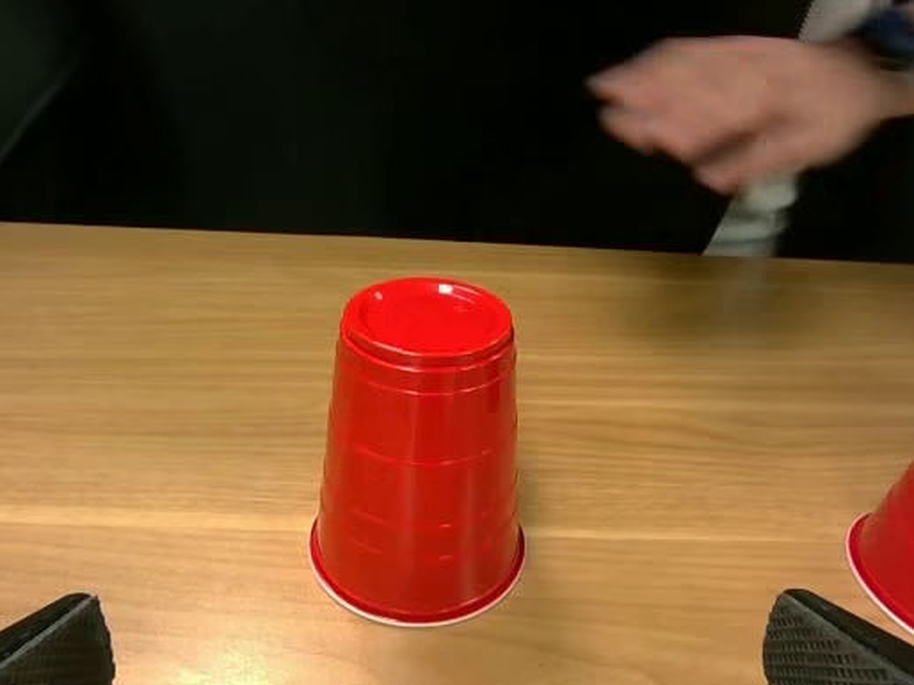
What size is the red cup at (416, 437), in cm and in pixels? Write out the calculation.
Physical size ≈ 13.5 cm
Opposite edges: (416, 278), (416, 625)
Apparent size = 625 - 278 = 347 px
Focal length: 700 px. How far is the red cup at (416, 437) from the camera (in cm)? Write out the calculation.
Depth = focal length * physical size / apparent size = 700 * 13.5 / 347 = 27.2 cm
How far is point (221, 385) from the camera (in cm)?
40.5
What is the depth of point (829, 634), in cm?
7.1
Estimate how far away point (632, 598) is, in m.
0.289
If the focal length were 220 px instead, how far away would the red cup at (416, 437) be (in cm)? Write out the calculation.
Depth = focal length * physical size / apparent size = 220 * 13.5 / 347 = 8.6 cm
